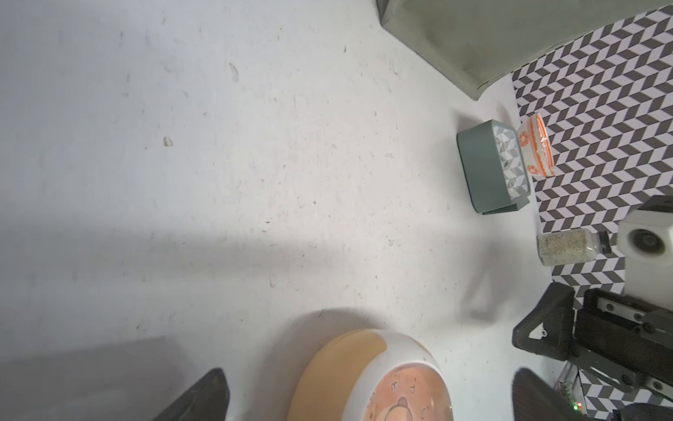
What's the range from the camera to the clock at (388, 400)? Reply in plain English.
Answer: From the lens, the clock at (388, 400) is about 12.6 cm away.
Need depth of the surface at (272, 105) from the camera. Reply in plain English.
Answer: The depth of the surface at (272, 105) is 15.9 cm.
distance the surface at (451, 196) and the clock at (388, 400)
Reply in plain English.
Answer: Taking depth into account, the surface at (451, 196) and the clock at (388, 400) are 25.6 cm apart.
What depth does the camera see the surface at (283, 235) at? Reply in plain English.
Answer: The surface at (283, 235) appears at a camera distance of 15.0 cm.
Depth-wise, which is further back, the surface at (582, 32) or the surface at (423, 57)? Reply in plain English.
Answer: From the camera's viewpoint, the farther of the surface at (582, 32) and the surface at (423, 57) is the surface at (423, 57).
